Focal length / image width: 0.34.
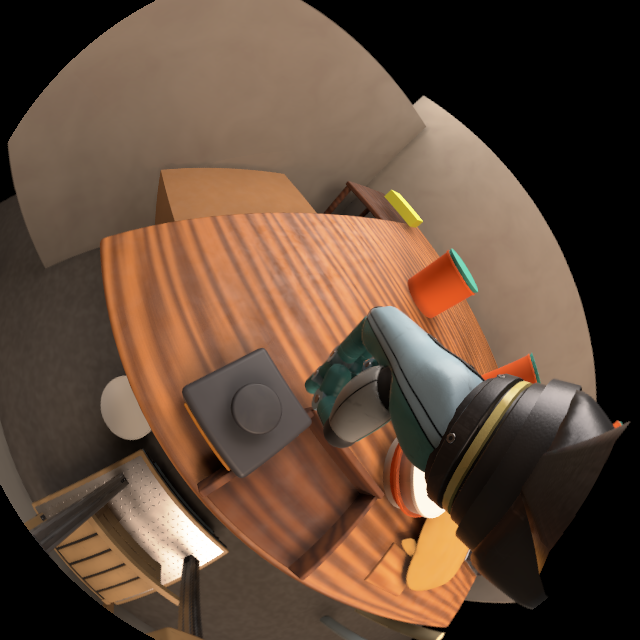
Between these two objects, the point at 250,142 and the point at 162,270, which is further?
the point at 250,142

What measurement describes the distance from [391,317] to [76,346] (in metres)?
1.308

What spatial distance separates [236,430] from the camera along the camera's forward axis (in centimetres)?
24.9

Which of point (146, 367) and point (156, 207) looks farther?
point (156, 207)

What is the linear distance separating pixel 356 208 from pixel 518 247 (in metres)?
1.774

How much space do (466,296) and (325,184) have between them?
1585 mm

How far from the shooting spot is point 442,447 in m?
0.052

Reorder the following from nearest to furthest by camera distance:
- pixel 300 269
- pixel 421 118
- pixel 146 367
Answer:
pixel 146 367 → pixel 300 269 → pixel 421 118

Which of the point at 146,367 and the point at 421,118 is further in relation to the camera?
the point at 421,118

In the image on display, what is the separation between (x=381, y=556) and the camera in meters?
0.283

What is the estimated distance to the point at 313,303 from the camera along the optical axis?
527mm

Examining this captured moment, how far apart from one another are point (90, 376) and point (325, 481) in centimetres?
110.3

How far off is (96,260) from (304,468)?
1.488 meters

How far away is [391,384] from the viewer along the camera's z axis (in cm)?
8.7

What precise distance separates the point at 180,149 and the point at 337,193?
5.220 ft

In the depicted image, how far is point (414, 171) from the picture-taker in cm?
165.9

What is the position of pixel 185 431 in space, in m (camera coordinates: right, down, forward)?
(-0.205, 0.170, 0.255)

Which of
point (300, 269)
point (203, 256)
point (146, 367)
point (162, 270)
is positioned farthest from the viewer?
point (300, 269)

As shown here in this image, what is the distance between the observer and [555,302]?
1.140 metres

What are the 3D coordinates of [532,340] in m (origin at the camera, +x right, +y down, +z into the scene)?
(2.089, 0.202, 1.393)

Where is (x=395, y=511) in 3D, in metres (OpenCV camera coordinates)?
(0.190, 0.482, 0.370)

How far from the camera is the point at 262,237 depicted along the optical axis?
0.529m

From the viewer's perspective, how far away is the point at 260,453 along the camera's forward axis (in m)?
0.251
